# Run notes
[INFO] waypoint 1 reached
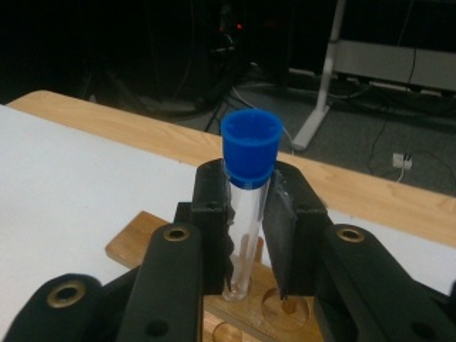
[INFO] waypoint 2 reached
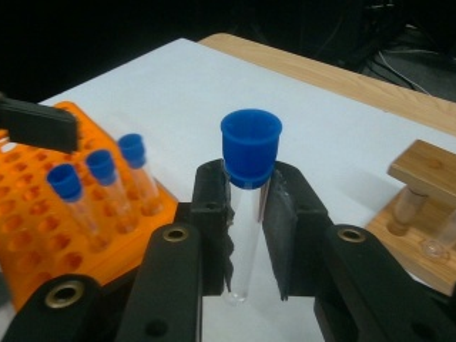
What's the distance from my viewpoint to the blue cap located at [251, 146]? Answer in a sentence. The camera sees the blue cap located at [251, 146] at a depth of 6.8 cm.
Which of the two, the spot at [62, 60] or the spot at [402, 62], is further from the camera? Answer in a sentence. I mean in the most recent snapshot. Of the pair the spot at [62, 60] and the spot at [402, 62], the one farther out is the spot at [402, 62].
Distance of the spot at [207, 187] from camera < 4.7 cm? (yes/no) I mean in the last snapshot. No.
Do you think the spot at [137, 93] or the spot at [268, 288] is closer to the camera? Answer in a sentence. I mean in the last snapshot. The spot at [137, 93] and the spot at [268, 288] differ in depth, and the closer of them is the spot at [268, 288].
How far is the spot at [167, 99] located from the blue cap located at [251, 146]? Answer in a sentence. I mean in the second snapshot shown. distance from the spot at [167, 99] to the blue cap located at [251, 146] is roughly 39.6 cm
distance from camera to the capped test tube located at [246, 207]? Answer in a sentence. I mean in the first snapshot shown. The z-distance from the camera to the capped test tube located at [246, 207] is 8.3 cm.
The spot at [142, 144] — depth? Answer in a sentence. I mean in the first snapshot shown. Along the camera's viewing axis, the spot at [142, 144] is 44.4 cm out.
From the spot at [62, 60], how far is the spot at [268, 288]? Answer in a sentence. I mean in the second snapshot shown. The direct distance between the spot at [62, 60] and the spot at [268, 288] works out to 99.1 cm.
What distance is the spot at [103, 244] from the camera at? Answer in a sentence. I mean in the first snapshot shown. The z-distance from the camera to the spot at [103, 244] is 28.5 cm.
